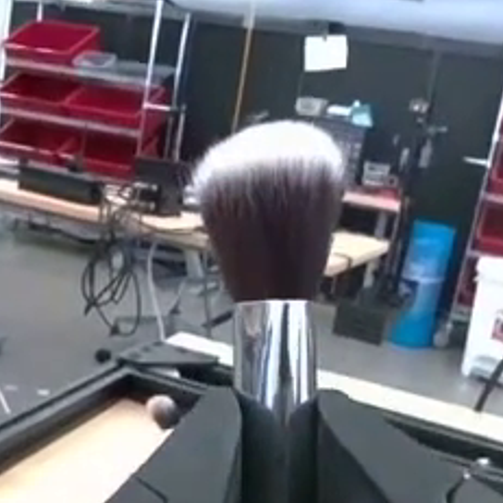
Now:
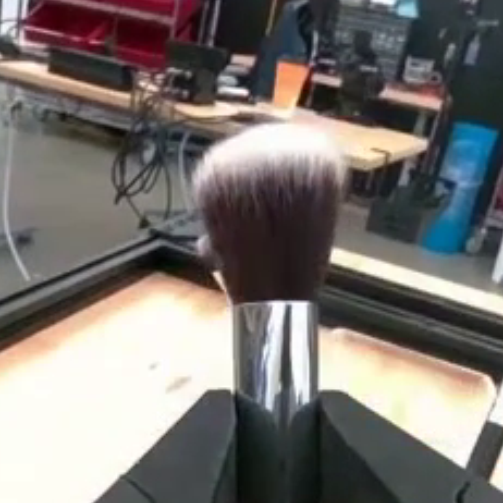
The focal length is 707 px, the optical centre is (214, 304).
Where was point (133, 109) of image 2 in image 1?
[102, 222]
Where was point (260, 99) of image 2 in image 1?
hidden
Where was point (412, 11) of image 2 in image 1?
[366, 120]
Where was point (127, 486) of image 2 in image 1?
on the gripper
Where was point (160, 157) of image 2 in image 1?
[129, 266]
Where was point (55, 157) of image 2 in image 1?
[26, 267]
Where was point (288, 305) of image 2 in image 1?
moved
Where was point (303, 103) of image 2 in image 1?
hidden
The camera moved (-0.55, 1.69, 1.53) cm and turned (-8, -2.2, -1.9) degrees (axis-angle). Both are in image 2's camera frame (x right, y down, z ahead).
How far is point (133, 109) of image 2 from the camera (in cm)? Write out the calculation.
In image 1: (102, 222)
Lens distortion: small
Without the rotation = (102, 222) rotated by (8, 2.2, 1.9) degrees = (132, 117)
Parallax in y = 117 - 109 = 8 px, too small to triangulate
Depth by eye ≈ 172.7 cm
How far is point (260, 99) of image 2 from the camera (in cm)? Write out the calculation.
In image 1: hidden, so can't triangulate
Depth by eye ≈ 203.4 cm
